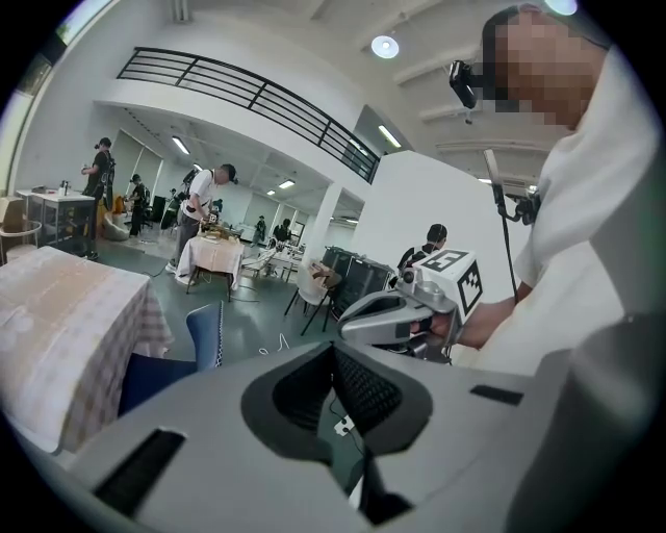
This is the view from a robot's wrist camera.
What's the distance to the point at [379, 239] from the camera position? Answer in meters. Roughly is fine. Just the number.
3.06
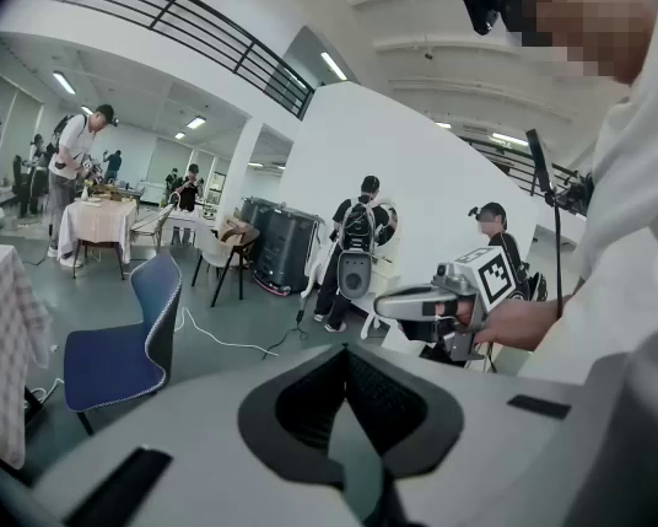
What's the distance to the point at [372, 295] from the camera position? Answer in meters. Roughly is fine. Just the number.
2.44
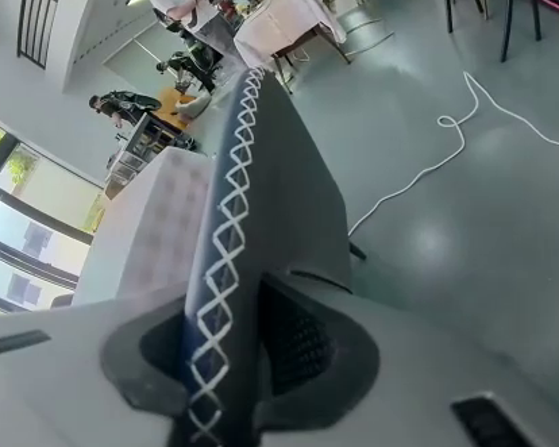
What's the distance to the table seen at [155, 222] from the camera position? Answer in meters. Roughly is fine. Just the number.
0.40
